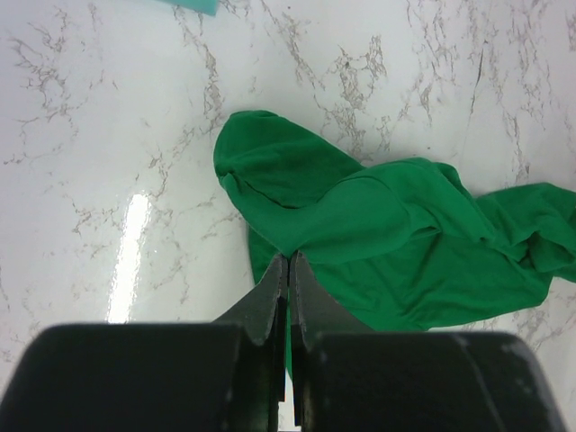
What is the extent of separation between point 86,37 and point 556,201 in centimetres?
58.5

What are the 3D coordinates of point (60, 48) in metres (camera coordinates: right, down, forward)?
(-0.220, -0.160, 0.329)

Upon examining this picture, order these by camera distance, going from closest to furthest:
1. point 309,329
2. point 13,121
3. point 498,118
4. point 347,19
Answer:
point 309,329, point 13,121, point 347,19, point 498,118

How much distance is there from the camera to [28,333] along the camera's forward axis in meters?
0.34

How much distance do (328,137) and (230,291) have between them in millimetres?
206

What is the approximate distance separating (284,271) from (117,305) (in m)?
0.30

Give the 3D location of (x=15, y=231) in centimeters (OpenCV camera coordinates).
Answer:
(-26.1, 1.3, 32.7)

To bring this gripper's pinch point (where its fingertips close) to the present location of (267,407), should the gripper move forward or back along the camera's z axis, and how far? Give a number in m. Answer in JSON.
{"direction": "back", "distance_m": 0.086}

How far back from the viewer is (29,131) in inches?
12.84

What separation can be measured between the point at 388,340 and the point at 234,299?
37.1 cm

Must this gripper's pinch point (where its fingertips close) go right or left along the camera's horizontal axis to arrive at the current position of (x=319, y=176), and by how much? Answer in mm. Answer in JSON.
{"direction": "right", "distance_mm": 29}

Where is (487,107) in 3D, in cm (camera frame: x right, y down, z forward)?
(26.0, -14.7, 46.7)

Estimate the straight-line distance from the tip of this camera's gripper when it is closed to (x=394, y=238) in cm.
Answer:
23.6

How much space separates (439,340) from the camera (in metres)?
0.03

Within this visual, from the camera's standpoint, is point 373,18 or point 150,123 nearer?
point 150,123

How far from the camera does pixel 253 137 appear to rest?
13.99 inches

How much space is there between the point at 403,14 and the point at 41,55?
39.5cm

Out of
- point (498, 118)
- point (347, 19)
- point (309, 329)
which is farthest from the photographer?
point (498, 118)

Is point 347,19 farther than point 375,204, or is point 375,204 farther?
point 347,19

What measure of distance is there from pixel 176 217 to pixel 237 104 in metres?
0.14

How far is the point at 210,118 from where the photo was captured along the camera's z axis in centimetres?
37.1

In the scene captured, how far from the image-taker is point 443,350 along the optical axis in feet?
0.11

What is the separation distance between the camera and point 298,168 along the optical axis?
362 mm

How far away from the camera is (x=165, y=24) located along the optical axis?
353 millimetres

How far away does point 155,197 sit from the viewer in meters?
0.36

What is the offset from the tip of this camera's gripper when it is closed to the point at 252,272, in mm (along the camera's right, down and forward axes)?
(-43, 42, 241)
